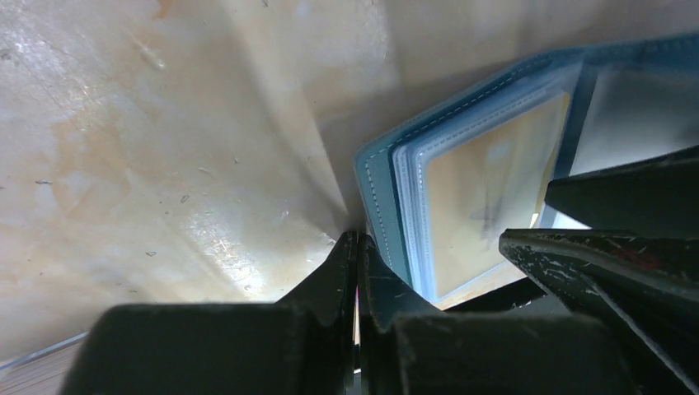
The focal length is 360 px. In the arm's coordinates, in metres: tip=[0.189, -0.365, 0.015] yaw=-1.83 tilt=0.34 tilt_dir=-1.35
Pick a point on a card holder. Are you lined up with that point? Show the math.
Card holder: at (452, 172)
Spot straight below the gripper: (353, 238)
Offset right in the picture ≈ 0.034 m
Offset up in the picture ≈ 0.035 m
Picture right, in the arm's axes = (cos(yaw), sin(yaw)) = (cos(-1.83), sin(-1.83)) = (-0.256, -0.967)
Picture up, in the arm's axes = (-sin(yaw), cos(yaw)) = (0.967, -0.256)
Move = offset right × picture right + offset up × picture up = 0.034 × (-0.256, -0.967) + 0.035 × (0.967, -0.256) = (0.025, -0.042) m
Target = tip + move = (0.189, -0.365) + (0.025, -0.042) = (0.214, -0.407) m
Length of the move = √(0.025² + (-0.042)²) = 0.049 m
Lined up (within 0.02 m)? 0.049 ≥ 0.02, so no
